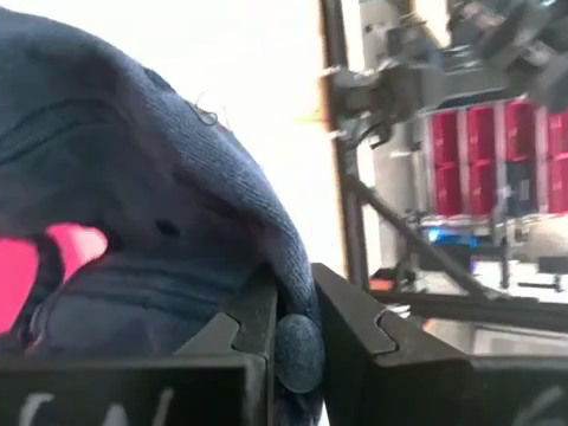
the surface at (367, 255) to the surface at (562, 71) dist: 0.46 m
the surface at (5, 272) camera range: 0.25 m
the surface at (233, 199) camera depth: 0.10 m
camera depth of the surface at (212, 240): 0.12 m
